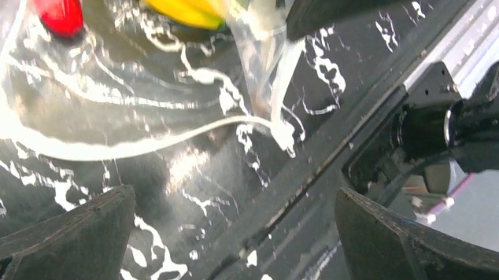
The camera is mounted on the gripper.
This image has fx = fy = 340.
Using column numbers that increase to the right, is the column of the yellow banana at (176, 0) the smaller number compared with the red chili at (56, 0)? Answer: no
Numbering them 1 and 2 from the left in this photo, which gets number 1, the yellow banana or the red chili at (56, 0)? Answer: the red chili
